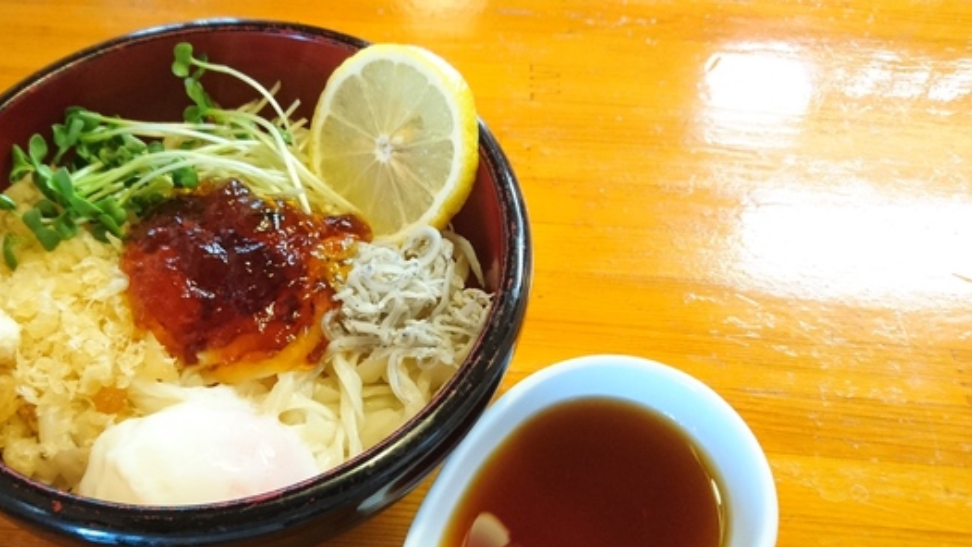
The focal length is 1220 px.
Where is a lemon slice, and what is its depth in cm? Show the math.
Location: (396, 137)
Opposite edges: (372, 45), (418, 222)
Size in the image = sqrt((418 - 372)**2 + (222 - 45)**2) = 183 px
Actual size ~ 6.3 cm
Depth = focal length * actual size / size in the image = 1220 * 6.3 / 183 = 42.0 cm
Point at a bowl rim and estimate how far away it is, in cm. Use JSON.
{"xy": [231, 512], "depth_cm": 32.9}
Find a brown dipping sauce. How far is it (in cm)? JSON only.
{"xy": [586, 520], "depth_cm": 38.5}
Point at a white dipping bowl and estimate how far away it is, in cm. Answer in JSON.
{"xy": [658, 396], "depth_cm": 39.3}
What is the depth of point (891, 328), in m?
0.443
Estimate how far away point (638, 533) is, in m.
0.384
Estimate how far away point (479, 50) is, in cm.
53.7
